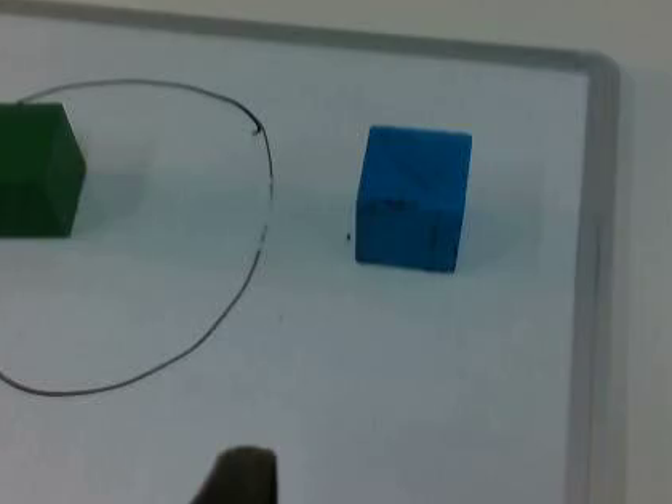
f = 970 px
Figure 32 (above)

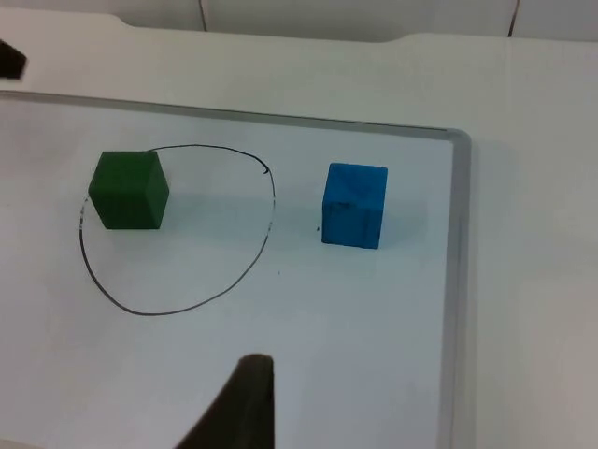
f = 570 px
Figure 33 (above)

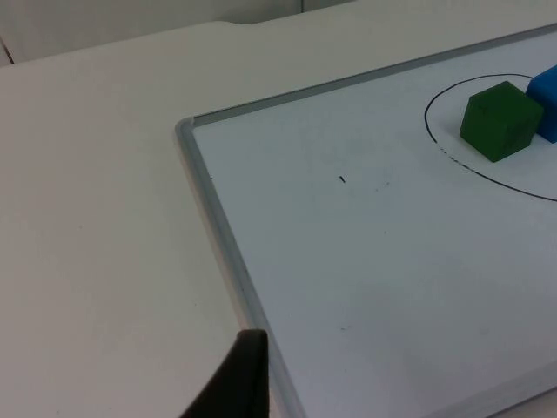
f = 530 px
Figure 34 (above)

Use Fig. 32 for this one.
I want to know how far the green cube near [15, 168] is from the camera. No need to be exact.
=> 452 mm
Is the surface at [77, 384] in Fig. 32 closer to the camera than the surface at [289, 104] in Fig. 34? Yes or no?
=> yes
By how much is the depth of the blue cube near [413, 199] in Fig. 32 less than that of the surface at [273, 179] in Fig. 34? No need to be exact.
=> 99 mm
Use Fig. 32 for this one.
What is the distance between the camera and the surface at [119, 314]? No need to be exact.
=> 460 mm
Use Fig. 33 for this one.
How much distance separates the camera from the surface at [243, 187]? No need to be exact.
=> 535 mm
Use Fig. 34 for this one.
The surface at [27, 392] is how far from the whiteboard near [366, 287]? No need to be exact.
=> 271 mm
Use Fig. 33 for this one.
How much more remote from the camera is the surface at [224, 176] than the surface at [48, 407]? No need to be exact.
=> 147 mm
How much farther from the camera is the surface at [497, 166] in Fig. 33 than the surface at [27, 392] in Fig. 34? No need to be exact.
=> 146 mm
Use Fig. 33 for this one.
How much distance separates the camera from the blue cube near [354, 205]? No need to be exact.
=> 440 mm
